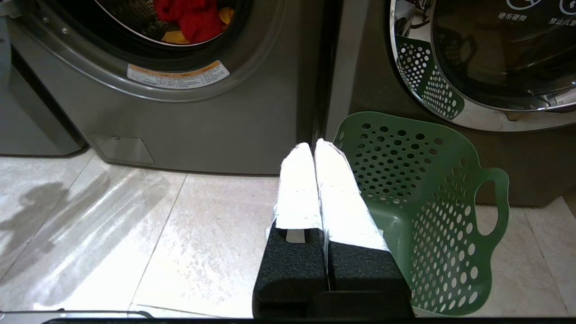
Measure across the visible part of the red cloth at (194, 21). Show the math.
Physical size ≈ 13.8 cm
Endpoints: (166, 21), (221, 21)
Size in pixels = 221 - 166 = 55 px
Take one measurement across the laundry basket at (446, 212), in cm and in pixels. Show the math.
Physical size ≈ 35.7 cm
Endpoints: (400, 117), (487, 296)
Size in pixels = √((487 - 400)² + (296 - 117)²) = 199 px
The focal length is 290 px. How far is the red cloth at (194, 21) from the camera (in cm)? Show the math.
Depth = focal length × physical size / size in pixels = 290 × 13.8 / 55 = 72.8 cm
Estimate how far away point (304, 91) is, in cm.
65.3
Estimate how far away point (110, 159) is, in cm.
88.8
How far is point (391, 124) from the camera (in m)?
0.63
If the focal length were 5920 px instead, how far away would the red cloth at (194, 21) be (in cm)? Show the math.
Depth = focal length × physical size / size in pixels = 5920 × 13.8 / 55 = 1485.4 cm
